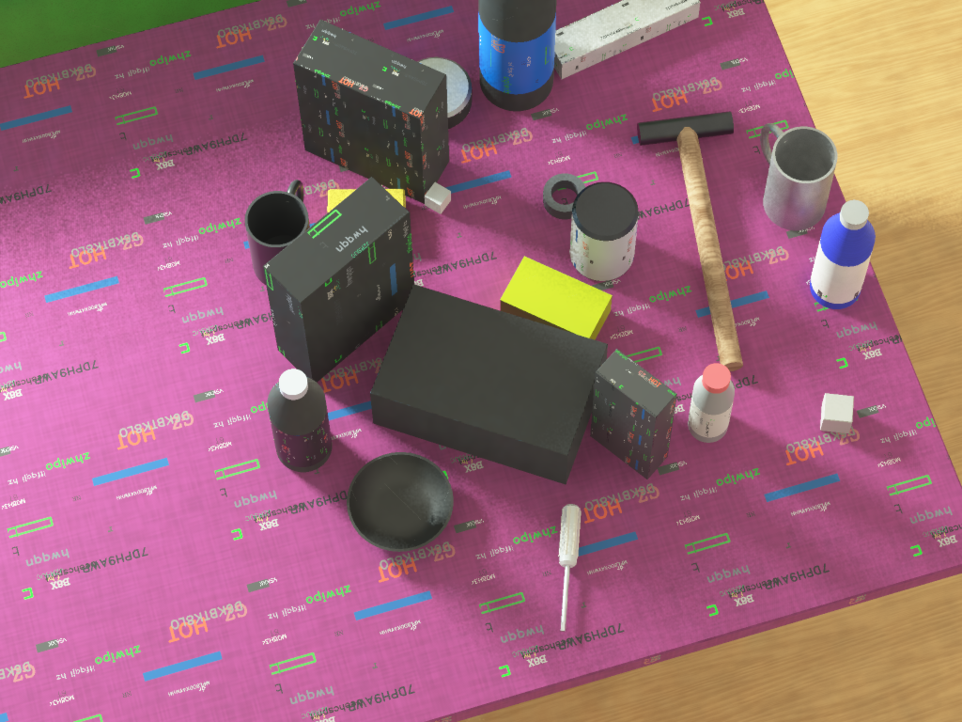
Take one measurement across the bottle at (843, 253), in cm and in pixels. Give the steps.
True size ≈ 5.6 cm
Endpoints: (819, 248), (869, 260)
Size in pixels = √((869 − 819)² + (260 − 248)²) = 51 px
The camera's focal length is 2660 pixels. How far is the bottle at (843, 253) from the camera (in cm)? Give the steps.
Distance from the camera = focal length × true size ÷ size in pixels = 2660 × 5.6 ÷ 51 = 292.1 cm
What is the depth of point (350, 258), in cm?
281.7
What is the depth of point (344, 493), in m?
2.936
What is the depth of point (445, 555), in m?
2.905
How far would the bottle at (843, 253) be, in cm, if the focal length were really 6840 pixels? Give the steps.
Distance from the camera = focal length × true size ÷ size in pixels = 6840 × 5.6 ÷ 51 = 751.1 cm
